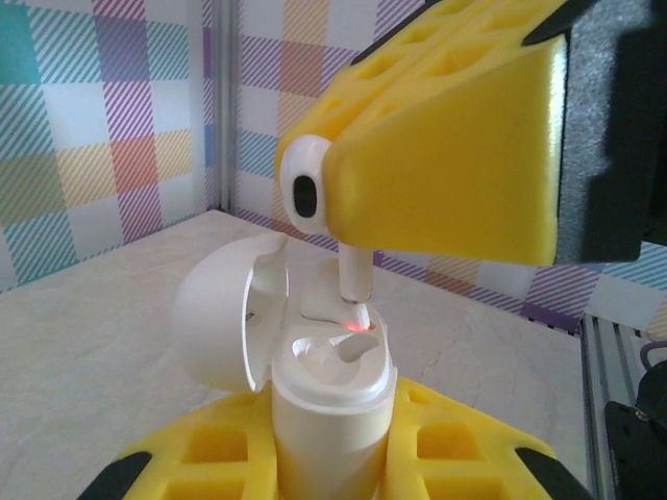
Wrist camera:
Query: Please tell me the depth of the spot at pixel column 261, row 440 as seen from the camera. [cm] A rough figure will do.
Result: 6 centimeters
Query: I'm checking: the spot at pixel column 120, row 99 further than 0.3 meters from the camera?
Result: yes
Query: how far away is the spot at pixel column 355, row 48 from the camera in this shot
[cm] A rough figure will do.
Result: 69 centimeters
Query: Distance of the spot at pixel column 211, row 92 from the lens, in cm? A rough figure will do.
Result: 81 centimeters
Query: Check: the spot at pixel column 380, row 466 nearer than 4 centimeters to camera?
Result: no
